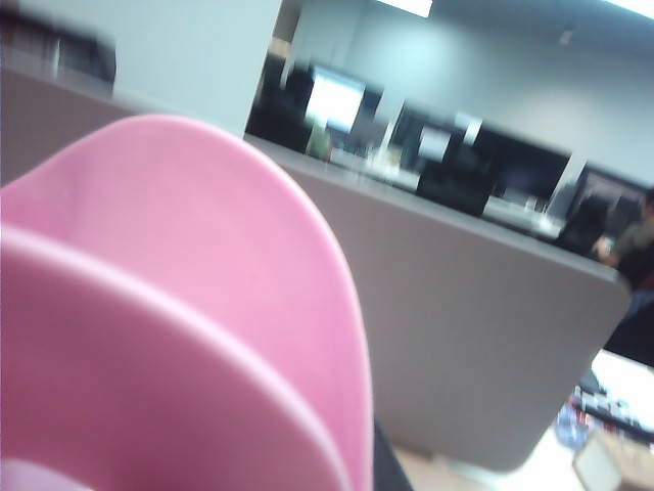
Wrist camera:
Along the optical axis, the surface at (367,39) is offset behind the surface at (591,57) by 2.1 ft.
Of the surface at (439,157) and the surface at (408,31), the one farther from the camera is the surface at (408,31).
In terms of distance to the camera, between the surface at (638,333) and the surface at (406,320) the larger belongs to the surface at (638,333).
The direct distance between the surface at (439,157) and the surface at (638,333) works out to 6.1 ft.
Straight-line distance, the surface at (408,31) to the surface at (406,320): 15.5 ft.
